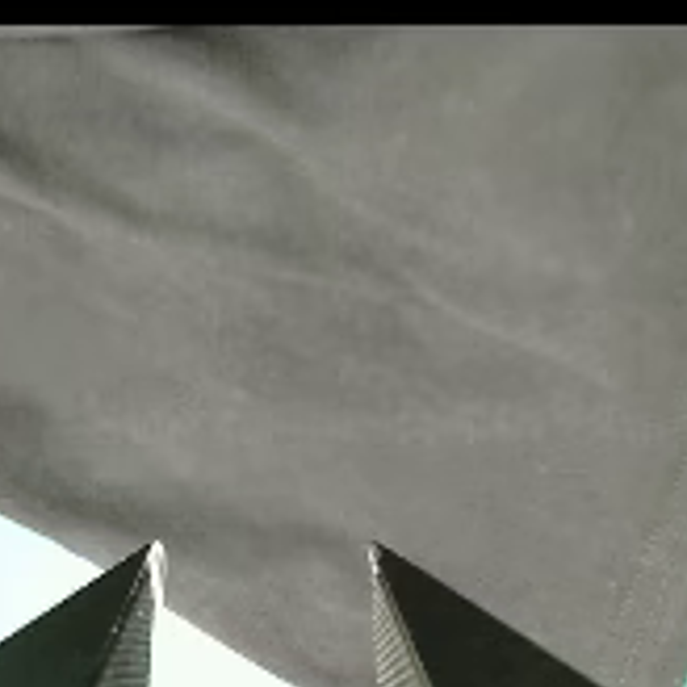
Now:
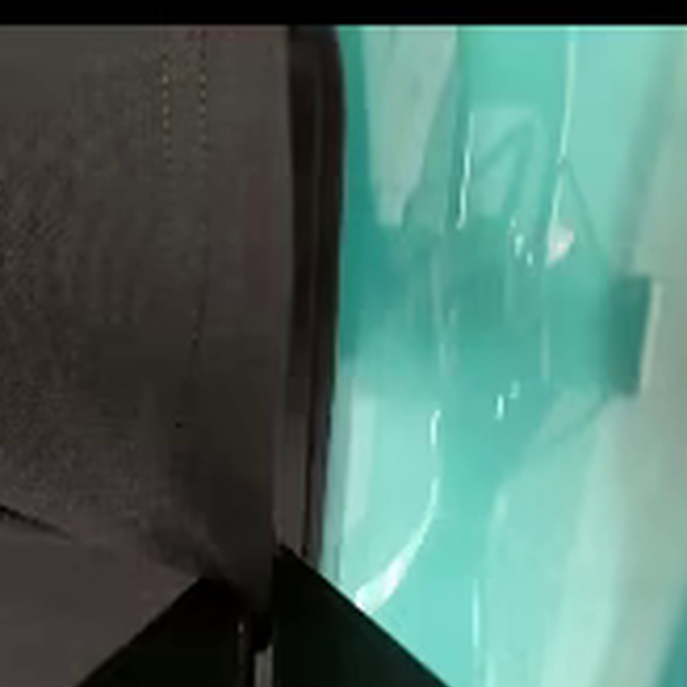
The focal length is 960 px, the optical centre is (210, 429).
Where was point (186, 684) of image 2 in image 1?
on the gripper
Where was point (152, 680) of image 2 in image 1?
on the gripper
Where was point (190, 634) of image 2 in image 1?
on the gripper
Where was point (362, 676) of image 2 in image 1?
on the gripper
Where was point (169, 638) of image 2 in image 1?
on the gripper
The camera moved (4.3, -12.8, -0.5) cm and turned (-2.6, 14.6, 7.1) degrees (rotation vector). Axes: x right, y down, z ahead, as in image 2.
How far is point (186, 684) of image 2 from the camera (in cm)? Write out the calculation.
Match in image 1: it moves with the camera, so can't triangulate
Depth by eye: about 11.3 cm
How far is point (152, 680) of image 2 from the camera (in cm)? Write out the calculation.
Match in image 1: it moves with the camera, so can't triangulate
Depth by eye: about 11.4 cm
